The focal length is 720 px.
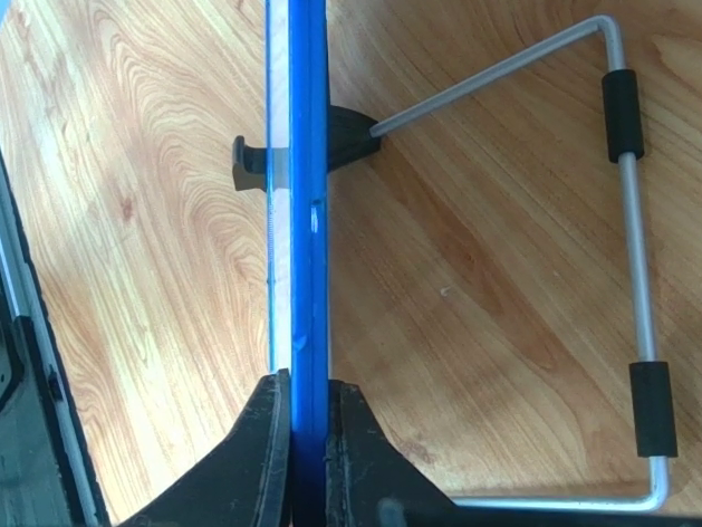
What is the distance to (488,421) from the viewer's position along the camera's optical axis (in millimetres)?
246

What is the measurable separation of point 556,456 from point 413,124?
13.9cm

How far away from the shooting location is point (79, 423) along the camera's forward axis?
0.457 metres

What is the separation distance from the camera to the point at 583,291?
9.13 inches

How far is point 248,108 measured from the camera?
1.225ft

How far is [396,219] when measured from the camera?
0.290 metres

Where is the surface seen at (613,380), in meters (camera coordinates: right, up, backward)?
(0.079, -0.036, -0.220)

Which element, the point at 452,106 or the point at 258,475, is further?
the point at 452,106

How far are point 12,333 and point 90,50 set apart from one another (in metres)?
0.216

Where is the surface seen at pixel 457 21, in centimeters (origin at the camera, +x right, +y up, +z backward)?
(4.0, 9.3, -28.8)

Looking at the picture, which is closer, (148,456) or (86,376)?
(148,456)

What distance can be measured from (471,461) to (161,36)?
1.093ft

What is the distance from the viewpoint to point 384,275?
29.0cm

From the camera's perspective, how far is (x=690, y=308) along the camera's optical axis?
0.686ft

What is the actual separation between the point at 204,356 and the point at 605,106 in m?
0.224

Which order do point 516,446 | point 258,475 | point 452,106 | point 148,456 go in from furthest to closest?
1. point 148,456
2. point 452,106
3. point 516,446
4. point 258,475

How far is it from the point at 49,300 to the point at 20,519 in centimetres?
15.4

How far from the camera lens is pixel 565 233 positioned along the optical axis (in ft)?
0.786

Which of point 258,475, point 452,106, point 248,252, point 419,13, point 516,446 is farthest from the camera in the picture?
point 248,252

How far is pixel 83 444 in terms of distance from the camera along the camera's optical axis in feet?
1.477

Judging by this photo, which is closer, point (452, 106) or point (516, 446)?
point (516, 446)

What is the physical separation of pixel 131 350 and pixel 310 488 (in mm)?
332

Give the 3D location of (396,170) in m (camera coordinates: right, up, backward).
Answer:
(0.018, 0.037, -0.295)
